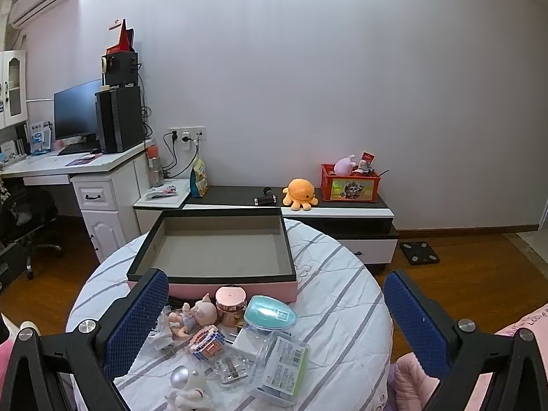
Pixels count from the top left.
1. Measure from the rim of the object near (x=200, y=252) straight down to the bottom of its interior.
2 in
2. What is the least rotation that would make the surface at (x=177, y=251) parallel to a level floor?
1 deg
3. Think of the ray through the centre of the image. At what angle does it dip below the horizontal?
26 deg
